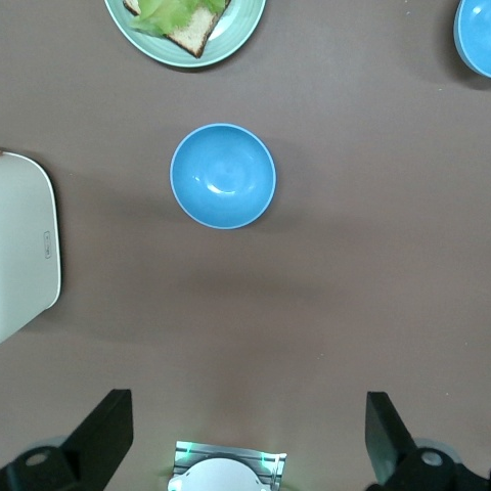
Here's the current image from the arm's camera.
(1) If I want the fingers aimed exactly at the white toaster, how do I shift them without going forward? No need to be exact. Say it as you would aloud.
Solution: Left three hundred eight millimetres; up one millimetre
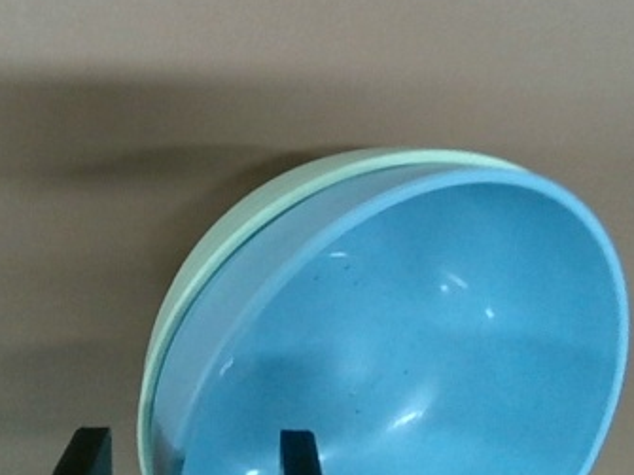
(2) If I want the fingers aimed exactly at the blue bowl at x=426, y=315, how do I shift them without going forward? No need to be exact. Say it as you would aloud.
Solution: Right sixty-seven millimetres; up twenty millimetres
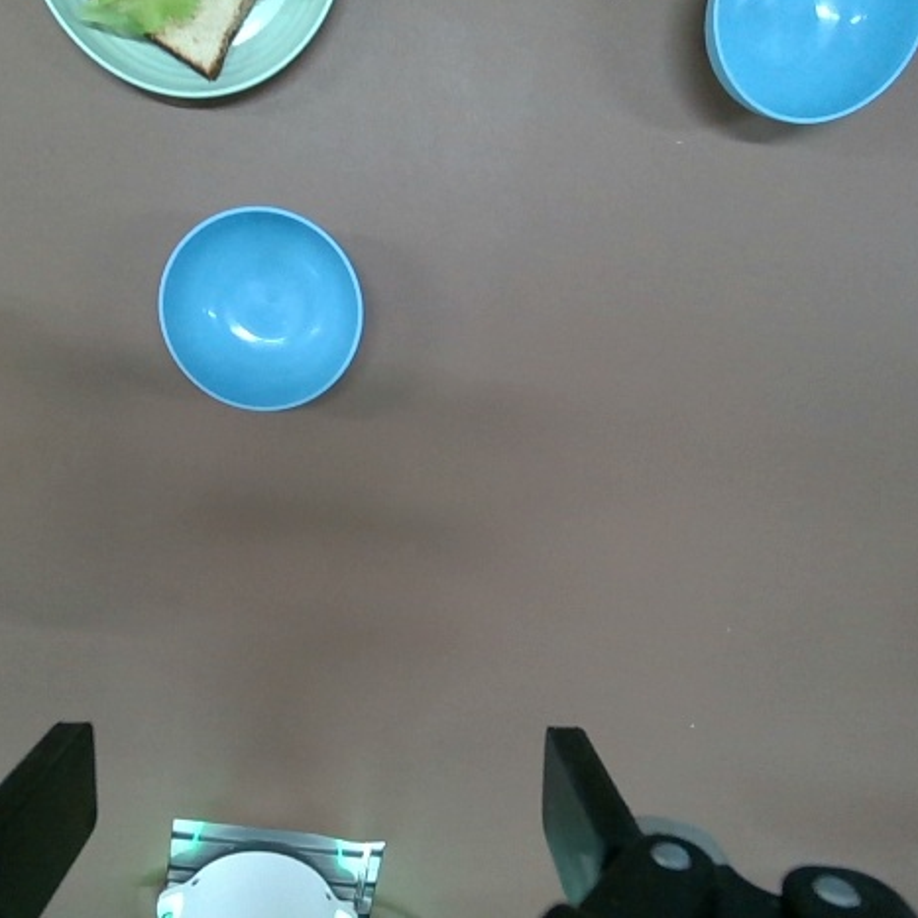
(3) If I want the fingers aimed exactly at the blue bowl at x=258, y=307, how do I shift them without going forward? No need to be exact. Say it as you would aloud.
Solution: Left seventy-two millimetres; up one hundred thirty-four millimetres
